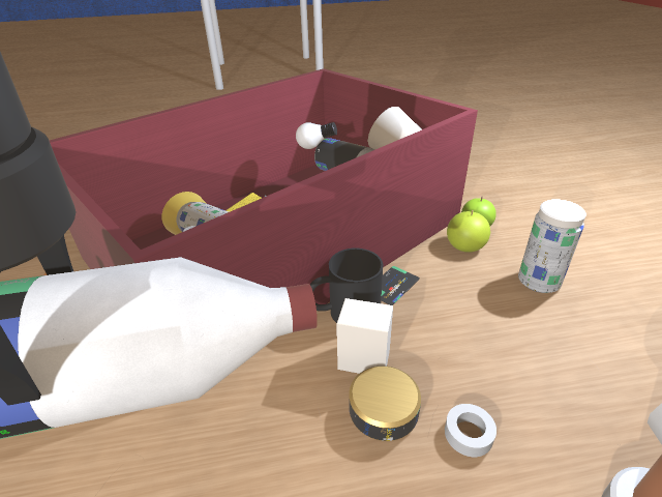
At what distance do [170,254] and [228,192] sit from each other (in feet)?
1.67

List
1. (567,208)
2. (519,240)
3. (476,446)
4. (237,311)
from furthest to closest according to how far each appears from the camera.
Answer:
(519,240)
(567,208)
(476,446)
(237,311)

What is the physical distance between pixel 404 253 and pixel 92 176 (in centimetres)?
55.6

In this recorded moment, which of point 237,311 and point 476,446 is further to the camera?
point 476,446

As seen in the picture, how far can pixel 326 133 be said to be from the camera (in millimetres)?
846

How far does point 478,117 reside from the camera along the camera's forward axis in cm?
133.0

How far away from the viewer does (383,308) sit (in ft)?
1.82

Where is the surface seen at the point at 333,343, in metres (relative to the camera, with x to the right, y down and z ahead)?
(0.004, 0.135, 0.626)

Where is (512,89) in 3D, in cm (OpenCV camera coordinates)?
(63.8, -55.8, 154.1)

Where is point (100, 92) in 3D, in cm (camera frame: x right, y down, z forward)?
(-85.9, -58.1, 163.7)

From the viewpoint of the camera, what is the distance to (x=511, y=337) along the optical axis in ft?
2.06

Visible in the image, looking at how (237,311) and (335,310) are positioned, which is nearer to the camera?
(237,311)

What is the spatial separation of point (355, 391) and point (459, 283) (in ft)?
0.97

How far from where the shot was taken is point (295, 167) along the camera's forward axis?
3.432 feet

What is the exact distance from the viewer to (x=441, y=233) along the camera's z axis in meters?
0.84

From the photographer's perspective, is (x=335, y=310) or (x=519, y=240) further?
(x=519, y=240)

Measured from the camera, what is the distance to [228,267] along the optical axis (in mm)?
519

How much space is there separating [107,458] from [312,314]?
1.251ft

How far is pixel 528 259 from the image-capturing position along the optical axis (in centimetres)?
68.5

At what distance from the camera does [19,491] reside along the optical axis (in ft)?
1.54

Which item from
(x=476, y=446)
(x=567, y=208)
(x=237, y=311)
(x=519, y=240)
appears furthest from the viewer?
(x=519, y=240)

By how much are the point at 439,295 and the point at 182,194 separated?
491mm

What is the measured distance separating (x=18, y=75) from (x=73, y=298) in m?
2.17
